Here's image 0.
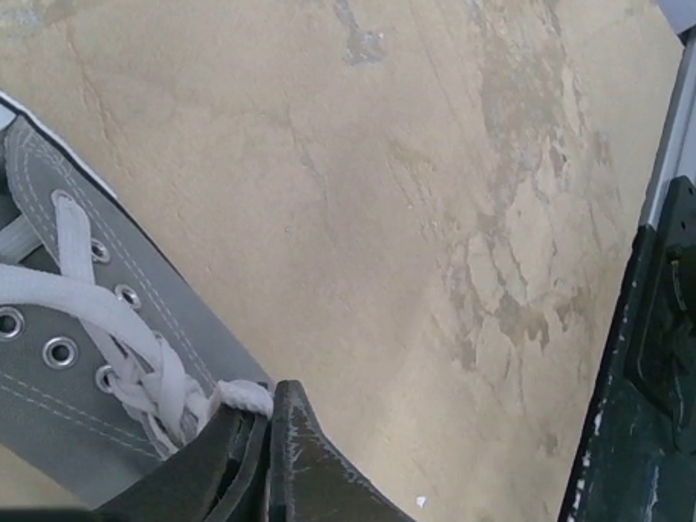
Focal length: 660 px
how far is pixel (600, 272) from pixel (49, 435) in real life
About 378 mm.
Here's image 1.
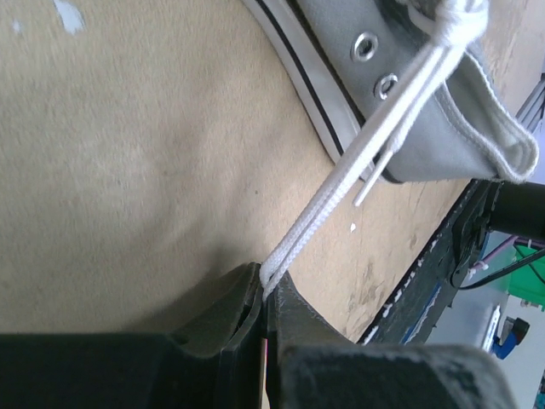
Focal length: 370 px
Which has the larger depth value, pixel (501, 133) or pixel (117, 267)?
Pixel (501, 133).
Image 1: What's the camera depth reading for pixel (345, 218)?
About 199 mm.
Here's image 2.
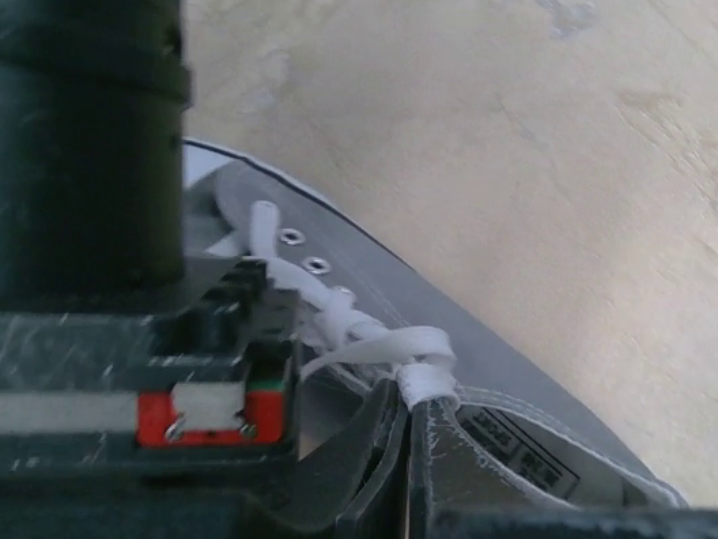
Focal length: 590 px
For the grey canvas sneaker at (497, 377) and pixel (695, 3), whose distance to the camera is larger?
Pixel (695, 3).
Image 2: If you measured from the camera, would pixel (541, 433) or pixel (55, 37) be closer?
Pixel (55, 37).
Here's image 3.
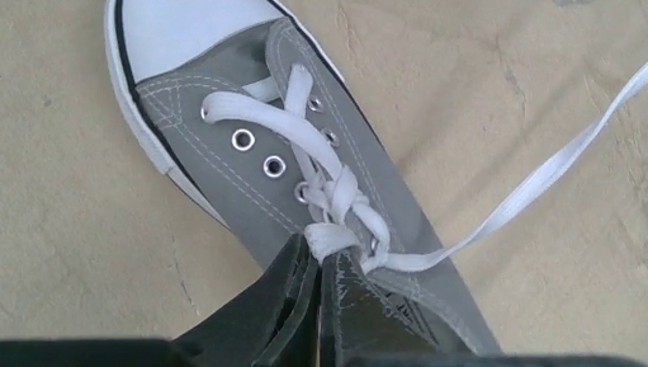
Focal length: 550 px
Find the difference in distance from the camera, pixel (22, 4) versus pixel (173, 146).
About 35 mm.
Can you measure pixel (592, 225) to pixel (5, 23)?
About 307 mm.
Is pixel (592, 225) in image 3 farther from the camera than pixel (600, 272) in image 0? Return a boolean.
False
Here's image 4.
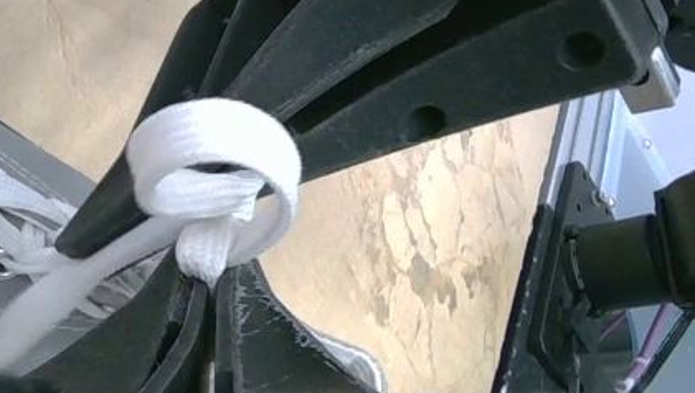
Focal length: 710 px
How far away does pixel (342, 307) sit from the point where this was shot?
About 359 mm.
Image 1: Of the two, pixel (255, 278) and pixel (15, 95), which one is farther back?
Pixel (255, 278).
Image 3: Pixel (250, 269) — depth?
About 245 mm.
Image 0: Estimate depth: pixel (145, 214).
About 246 mm.
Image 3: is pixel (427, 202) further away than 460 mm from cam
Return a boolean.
False
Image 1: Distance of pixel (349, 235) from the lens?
About 209 mm.
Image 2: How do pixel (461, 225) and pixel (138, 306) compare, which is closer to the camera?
Pixel (138, 306).
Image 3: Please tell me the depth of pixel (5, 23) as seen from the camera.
About 243 mm.
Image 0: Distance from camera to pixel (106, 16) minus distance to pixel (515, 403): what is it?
About -109 mm.
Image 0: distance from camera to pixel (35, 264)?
About 173 mm.
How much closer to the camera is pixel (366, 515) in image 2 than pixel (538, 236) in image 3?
215 mm.
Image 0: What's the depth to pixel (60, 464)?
About 170 mm.
